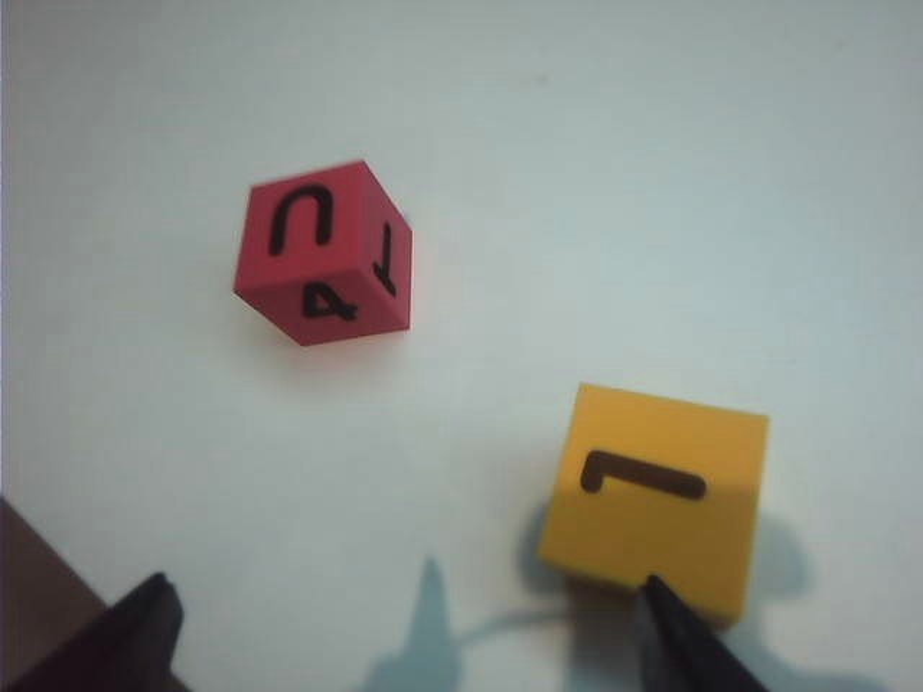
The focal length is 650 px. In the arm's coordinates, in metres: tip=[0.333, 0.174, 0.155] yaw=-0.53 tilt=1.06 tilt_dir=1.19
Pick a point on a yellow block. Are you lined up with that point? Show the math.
Yellow block: at (661, 503)
Going straight down, the gripper lands at: (549, 654)
Offset right in the image ≈ 0.039 m
Offset up in the image ≈ 0.033 m
Image right, in the arm's axes = (cos(yaw), sin(yaw)) = (cos(-0.53), sin(-0.53)) = (0.863, -0.506)
Image up, in the arm's axes = (-sin(yaw), cos(yaw)) = (0.506, 0.863)
Move = offset right × image right + offset up × image up = 0.039 × (0.863, -0.506) + 0.033 × (0.506, 0.863) = (0.050, 0.009) m
Goal = tip + move = (0.333, 0.174) + (0.050, 0.009) = (0.383, 0.183) m
Distance to move = √(0.050² + 0.009²) = 0.051 m
Lined up (within 0.02 m)? 0.051 ≥ 0.02, so no
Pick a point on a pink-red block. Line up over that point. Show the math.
Pink-red block: at (325, 248)
Going straight down, the gripper lands at: (549, 654)
Offset right in the image ≈ -0.070 m
Offset up in the image ≈ 0.131 m
Image right, in the arm's axes = (cos(yaw), sin(yaw)) = (cos(-0.53), sin(-0.53)) = (0.863, -0.506)
Image up, in the arm's axes = (-sin(yaw), cos(yaw)) = (0.506, 0.863)
Move = offset right × image right + offset up × image up = -0.070 × (0.863, -0.506) + 0.131 × (0.506, 0.863) = (0.006, 0.148) m
Goal = tip + move = (0.333, 0.174) + (0.006, 0.148) = (0.339, 0.322) m
Distance to move = √(0.006² + 0.148²) = 0.148 m
Lined up before the move (within 0.02 m)? 0.148 ≥ 0.02, so no
